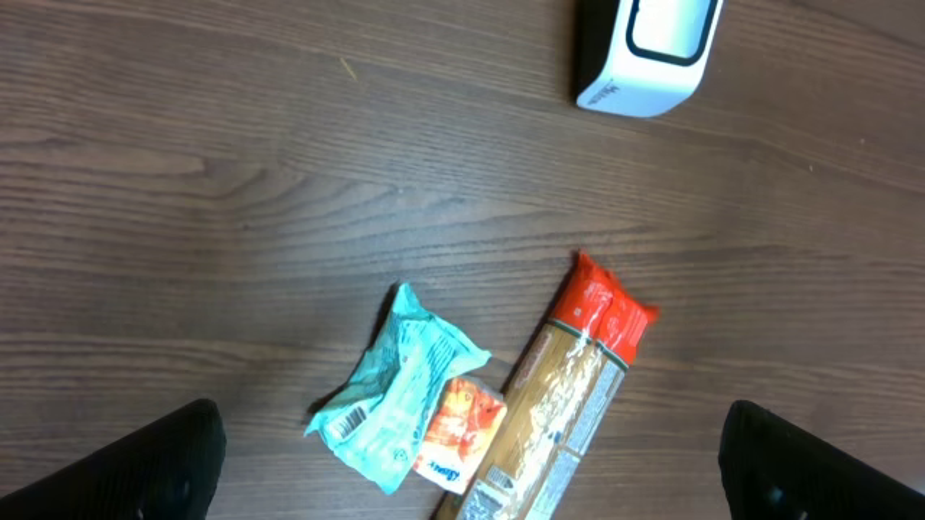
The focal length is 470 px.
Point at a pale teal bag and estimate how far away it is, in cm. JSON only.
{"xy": [370, 423], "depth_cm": 32.5}
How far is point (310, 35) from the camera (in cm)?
33.7
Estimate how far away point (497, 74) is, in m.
0.382
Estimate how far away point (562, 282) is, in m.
0.402
